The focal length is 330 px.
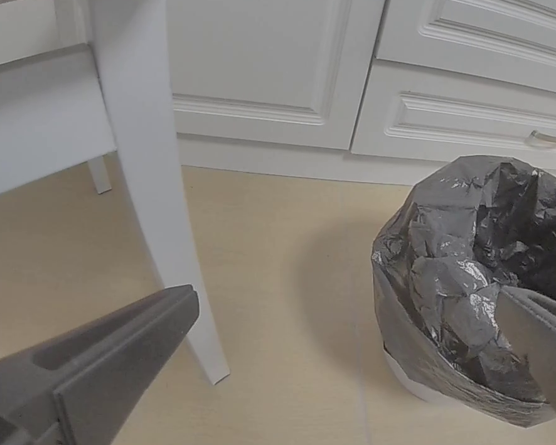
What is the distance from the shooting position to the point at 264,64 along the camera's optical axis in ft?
1.424

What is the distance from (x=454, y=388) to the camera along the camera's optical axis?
228mm

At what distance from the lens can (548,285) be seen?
286mm

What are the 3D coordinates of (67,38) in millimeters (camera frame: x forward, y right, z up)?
(351, -287, 215)

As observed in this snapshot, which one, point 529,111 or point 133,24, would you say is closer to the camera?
point 133,24

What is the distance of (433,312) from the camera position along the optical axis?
8.61 inches

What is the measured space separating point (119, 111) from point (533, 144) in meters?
0.684

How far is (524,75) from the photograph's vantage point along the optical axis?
38.5 cm

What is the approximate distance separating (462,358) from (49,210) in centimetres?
62.0

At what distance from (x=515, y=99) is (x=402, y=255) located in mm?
407

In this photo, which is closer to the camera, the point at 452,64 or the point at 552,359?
the point at 552,359

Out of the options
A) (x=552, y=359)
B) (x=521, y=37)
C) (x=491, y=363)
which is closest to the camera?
(x=552, y=359)

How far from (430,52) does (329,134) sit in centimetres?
21.1

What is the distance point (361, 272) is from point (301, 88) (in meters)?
0.296

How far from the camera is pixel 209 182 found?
600 millimetres

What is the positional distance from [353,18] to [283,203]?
1.076 feet

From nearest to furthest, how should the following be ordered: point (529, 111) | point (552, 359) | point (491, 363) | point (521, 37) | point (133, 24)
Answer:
point (552, 359), point (133, 24), point (491, 363), point (521, 37), point (529, 111)

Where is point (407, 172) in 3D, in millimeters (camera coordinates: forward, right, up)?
(589, 247, 90)

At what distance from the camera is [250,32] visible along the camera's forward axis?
0.399 m

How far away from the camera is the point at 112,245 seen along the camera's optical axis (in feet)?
1.649

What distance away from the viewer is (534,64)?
36.5 cm

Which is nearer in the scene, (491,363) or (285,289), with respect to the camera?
(491,363)

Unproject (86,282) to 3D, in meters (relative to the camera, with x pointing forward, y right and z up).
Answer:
(0.459, -0.275, -0.096)
